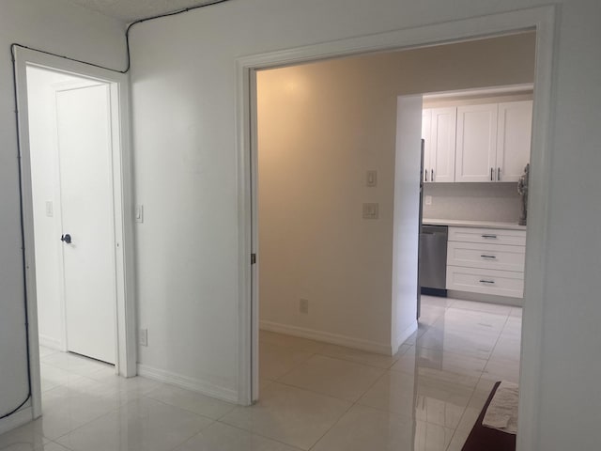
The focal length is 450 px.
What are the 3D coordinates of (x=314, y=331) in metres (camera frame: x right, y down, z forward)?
(0.12, 0.93, 3.97)

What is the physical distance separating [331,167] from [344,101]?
54 cm

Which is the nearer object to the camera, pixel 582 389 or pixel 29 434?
pixel 582 389

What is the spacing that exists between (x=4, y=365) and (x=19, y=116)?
4.50 ft

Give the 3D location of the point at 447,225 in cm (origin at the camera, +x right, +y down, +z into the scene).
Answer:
(174, -1, 536)

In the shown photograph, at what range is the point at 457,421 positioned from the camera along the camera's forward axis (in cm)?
264

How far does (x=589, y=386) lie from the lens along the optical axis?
6.16 ft

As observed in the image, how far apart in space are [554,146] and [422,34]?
0.78 meters

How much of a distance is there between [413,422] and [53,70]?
2.96 m

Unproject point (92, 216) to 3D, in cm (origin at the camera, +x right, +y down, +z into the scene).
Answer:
(-152, -7, 330)

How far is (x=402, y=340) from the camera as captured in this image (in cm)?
391

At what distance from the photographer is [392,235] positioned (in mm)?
3539

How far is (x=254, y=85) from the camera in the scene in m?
2.69

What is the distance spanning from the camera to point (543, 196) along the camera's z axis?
74.9 inches

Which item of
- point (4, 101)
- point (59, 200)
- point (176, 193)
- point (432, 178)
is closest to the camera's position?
point (4, 101)

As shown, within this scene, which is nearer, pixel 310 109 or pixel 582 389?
pixel 582 389

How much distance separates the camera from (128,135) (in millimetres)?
3080

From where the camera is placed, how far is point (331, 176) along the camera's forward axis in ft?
12.3

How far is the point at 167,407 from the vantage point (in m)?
2.78

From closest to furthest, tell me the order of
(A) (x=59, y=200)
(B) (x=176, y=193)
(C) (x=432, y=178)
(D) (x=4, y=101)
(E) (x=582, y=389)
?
(E) (x=582, y=389) < (D) (x=4, y=101) < (B) (x=176, y=193) < (A) (x=59, y=200) < (C) (x=432, y=178)

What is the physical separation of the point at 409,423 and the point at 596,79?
1980 mm

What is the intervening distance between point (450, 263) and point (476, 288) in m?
0.41

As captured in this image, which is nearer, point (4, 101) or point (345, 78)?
point (4, 101)
